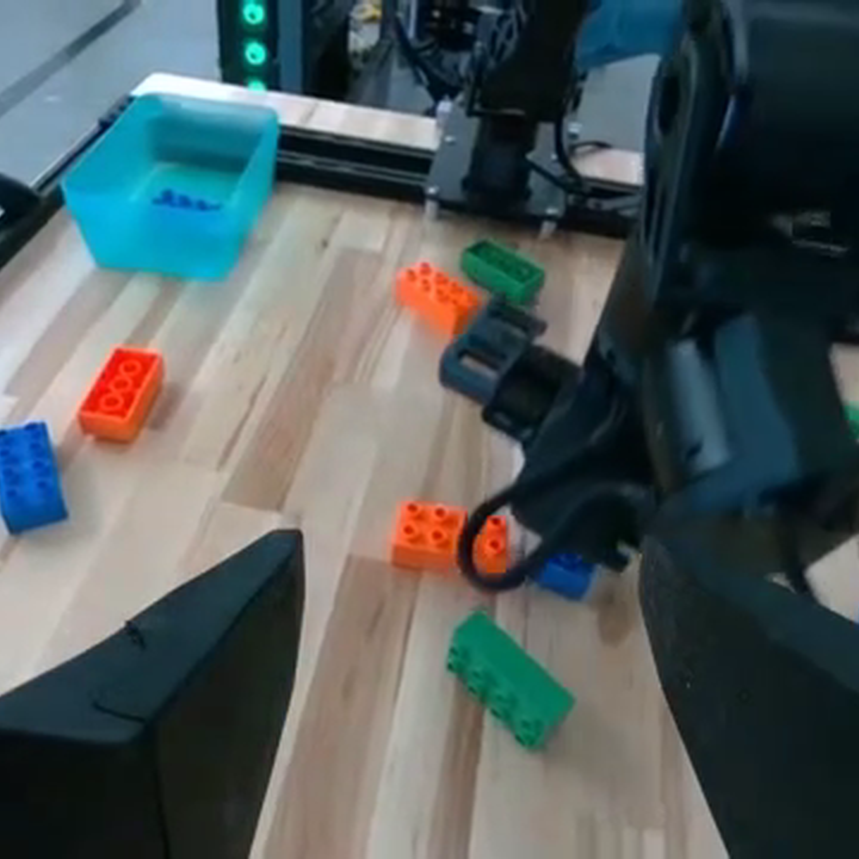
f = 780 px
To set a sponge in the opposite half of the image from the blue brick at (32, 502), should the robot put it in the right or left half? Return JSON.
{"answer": "right"}
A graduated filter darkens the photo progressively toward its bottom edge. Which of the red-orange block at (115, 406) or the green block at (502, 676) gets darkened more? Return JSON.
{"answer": "the green block"}
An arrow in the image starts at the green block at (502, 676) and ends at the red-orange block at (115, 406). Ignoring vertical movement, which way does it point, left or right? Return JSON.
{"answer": "left"}
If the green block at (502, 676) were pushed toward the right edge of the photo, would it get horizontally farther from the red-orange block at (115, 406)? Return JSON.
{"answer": "yes"}
